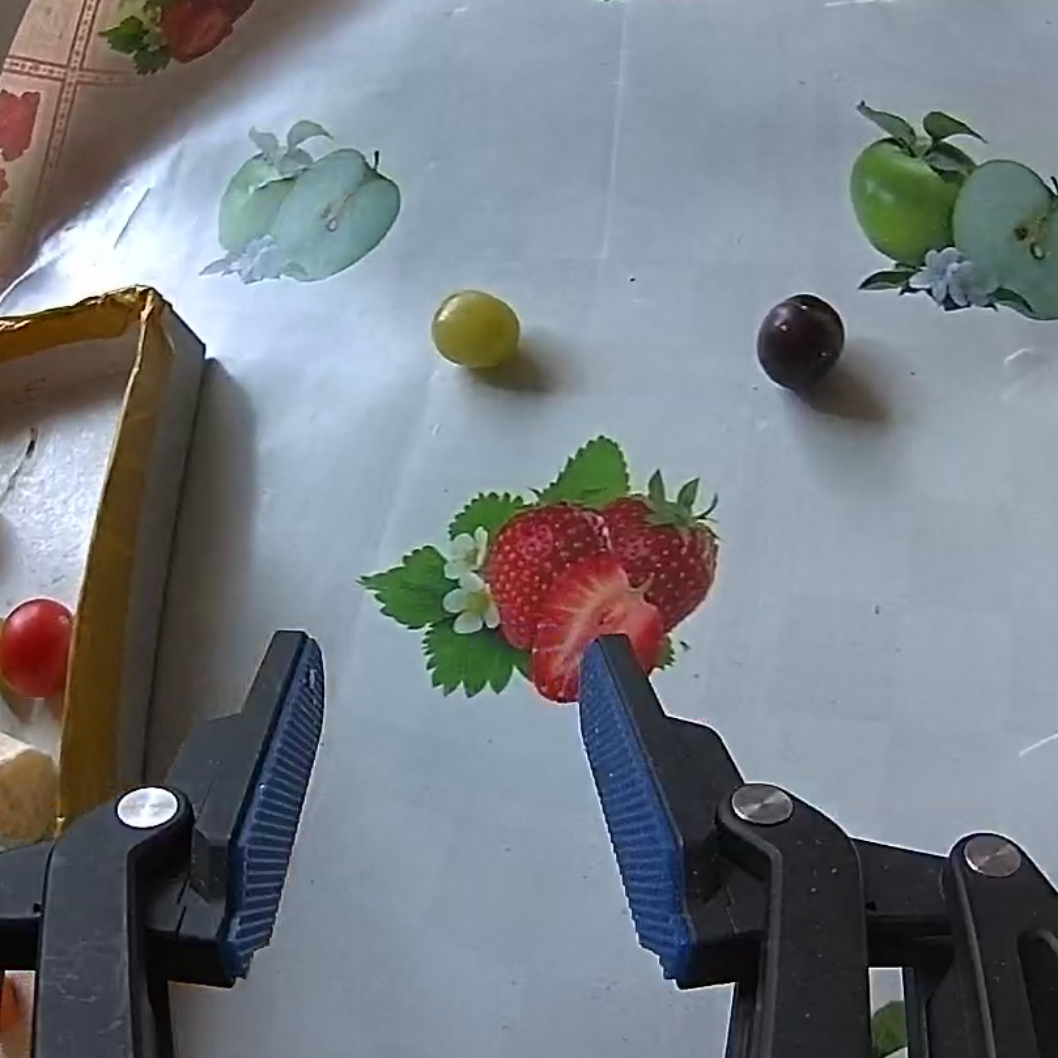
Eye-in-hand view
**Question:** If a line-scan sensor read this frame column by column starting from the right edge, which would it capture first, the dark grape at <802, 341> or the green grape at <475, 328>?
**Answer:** the dark grape

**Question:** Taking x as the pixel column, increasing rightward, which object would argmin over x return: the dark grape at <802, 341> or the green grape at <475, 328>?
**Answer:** the green grape

